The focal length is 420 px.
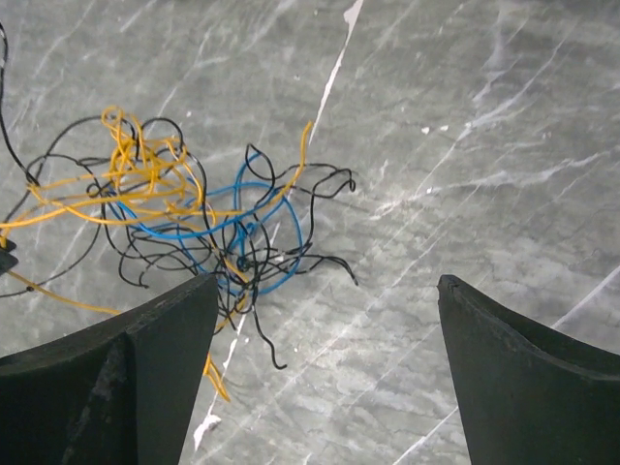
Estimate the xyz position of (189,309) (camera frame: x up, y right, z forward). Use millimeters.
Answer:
(-22, -34, 124)

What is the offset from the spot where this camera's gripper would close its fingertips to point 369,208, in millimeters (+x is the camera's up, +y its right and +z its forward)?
(32, 31, 105)

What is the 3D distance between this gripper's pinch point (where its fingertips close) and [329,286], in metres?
0.116

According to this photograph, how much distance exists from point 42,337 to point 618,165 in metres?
0.436

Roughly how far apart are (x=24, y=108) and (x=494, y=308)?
43.4 centimetres

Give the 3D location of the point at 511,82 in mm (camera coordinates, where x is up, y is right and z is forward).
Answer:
(83, 112, 223)

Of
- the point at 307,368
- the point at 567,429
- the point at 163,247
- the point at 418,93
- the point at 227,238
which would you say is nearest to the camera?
the point at 567,429

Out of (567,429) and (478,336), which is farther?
(478,336)

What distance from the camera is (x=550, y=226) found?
21.3 centimetres

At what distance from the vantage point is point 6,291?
0.392m

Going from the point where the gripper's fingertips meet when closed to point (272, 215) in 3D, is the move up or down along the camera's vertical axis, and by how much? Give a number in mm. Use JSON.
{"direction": "up", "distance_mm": 29}

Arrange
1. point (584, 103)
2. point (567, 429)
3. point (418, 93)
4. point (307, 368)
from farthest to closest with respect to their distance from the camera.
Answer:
point (307, 368)
point (418, 93)
point (584, 103)
point (567, 429)

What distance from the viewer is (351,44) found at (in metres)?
0.263

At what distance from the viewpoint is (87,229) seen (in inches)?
13.89

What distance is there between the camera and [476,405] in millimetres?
104

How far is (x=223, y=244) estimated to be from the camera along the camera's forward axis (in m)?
0.297

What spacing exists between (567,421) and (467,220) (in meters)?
0.181

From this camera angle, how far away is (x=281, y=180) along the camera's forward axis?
0.920ft

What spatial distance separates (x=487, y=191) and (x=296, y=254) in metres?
0.123

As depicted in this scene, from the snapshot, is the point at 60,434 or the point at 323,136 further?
the point at 323,136

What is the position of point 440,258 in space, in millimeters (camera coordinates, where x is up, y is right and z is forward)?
(-15, 75, 236)

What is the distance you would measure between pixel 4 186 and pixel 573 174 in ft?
1.493

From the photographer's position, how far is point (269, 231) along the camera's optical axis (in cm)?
28.3

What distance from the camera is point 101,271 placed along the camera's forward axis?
0.345 m

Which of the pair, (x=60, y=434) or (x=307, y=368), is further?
(x=307, y=368)

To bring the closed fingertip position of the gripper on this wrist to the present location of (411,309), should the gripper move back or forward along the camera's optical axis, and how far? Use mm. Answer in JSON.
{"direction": "forward", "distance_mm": 93}

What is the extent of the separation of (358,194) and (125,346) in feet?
0.616
